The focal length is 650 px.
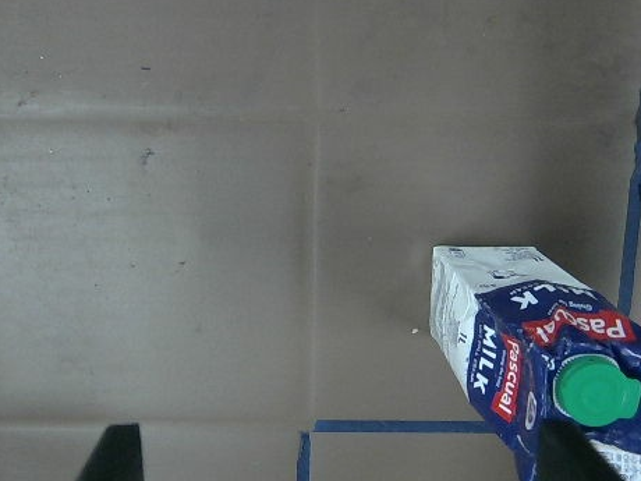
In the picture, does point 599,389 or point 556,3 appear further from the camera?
point 556,3

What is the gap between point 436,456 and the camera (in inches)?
20.14

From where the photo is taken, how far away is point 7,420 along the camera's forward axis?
0.486 metres

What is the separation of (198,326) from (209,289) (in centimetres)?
3.0

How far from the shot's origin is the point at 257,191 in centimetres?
45.7

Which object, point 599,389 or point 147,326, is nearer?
point 599,389

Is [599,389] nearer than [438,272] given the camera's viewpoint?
Yes

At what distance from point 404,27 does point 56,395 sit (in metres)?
0.369

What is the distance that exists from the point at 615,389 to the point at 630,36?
266mm

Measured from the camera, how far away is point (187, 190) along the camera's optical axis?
454 mm

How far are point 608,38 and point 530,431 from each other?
28.3 centimetres

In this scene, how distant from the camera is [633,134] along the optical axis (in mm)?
463

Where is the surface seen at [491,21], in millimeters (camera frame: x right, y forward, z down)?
(116, 439, -149)

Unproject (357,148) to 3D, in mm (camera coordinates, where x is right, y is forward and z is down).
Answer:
(26, 454, -65)

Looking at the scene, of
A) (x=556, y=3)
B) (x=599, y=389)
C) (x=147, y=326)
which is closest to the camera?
(x=599, y=389)

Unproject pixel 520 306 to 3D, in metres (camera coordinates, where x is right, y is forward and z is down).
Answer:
(0.103, 0.344, 0.034)

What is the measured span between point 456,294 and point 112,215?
0.796 feet

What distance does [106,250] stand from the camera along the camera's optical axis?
46.1cm

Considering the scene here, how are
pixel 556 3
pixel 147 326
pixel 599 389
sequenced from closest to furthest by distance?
pixel 599 389, pixel 556 3, pixel 147 326

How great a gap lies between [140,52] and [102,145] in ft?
0.230

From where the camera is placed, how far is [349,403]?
0.498m

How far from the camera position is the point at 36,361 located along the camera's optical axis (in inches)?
18.78

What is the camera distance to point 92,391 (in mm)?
485
